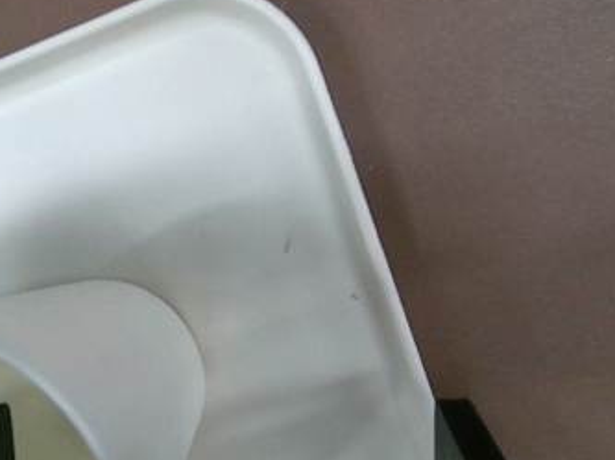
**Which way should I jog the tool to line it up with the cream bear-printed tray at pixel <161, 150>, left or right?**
left

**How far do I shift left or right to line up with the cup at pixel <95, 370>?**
left: 2.5 cm

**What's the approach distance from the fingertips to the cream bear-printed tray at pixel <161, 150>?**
about 4.5 cm

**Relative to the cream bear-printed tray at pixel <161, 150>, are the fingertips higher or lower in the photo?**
lower

